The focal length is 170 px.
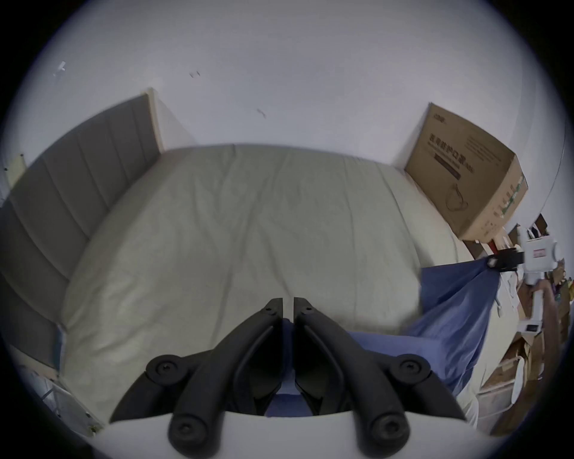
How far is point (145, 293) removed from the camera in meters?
0.26

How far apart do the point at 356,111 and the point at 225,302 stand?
95.7 centimetres

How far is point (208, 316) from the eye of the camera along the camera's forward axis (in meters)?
0.27

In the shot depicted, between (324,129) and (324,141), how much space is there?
7.1 cm

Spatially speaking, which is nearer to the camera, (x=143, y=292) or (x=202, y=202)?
(x=143, y=292)

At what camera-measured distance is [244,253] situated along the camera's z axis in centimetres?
36.5

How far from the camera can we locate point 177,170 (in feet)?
1.90

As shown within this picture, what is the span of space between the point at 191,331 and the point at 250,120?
0.86 metres

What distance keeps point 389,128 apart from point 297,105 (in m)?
0.53

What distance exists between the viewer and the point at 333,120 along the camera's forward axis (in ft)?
2.37

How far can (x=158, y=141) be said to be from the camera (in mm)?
668

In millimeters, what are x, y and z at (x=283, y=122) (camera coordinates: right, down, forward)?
(-20, -532, 733)

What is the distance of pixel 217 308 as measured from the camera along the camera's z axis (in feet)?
0.92

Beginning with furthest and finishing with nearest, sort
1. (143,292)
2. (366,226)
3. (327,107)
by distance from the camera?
(327,107)
(366,226)
(143,292)

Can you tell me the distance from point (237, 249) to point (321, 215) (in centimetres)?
25.1

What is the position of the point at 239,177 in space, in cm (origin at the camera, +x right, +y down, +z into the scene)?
(-16.6, -18.3, 56.2)

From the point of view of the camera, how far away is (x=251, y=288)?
0.32 m

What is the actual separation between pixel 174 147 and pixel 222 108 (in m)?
0.37

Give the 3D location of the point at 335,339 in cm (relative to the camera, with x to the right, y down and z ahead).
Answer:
(2.2, 4.9, 6.4)

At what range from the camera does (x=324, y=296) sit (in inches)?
12.59

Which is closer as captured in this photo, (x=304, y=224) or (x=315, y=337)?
(x=315, y=337)

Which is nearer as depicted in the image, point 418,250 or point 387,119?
point 418,250

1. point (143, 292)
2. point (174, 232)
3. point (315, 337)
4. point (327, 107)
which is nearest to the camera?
point (315, 337)
